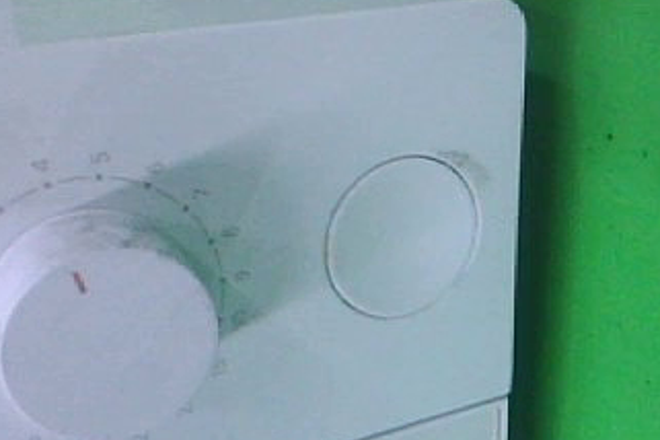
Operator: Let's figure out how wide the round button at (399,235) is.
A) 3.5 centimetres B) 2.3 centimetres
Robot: A)
